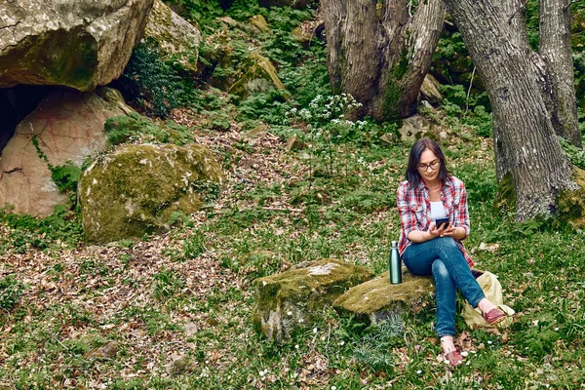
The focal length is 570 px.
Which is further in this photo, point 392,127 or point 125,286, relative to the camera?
point 392,127

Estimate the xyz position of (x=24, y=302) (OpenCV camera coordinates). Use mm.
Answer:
(-3173, 1277, 6754)

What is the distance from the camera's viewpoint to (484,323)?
4.57 meters

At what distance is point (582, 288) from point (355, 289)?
6.68ft

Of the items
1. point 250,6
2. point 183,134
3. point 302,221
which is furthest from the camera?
point 250,6

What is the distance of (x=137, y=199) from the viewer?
8375 mm

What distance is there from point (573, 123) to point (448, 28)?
19.3 ft

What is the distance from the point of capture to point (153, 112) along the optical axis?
11.4m

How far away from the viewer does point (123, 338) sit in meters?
6.01

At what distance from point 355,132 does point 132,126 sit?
4.48 meters

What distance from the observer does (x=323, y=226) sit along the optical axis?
26.3 feet

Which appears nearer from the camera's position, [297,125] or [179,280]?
[179,280]

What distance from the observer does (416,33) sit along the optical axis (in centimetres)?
1175

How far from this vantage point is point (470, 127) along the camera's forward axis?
12242mm

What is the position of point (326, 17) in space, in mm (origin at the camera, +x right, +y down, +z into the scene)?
(739, -3909, 12516)

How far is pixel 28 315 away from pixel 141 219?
216 centimetres

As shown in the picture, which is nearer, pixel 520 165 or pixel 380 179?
pixel 520 165

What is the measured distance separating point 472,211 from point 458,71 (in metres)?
7.05

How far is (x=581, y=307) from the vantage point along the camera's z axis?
4.65 meters

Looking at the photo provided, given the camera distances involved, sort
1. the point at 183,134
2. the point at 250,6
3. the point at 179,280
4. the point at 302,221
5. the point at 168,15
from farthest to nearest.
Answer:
the point at 250,6, the point at 168,15, the point at 183,134, the point at 302,221, the point at 179,280

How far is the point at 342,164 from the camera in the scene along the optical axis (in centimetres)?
1016

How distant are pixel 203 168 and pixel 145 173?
105cm

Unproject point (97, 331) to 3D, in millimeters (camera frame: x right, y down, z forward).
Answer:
(-2106, 1465, 6137)
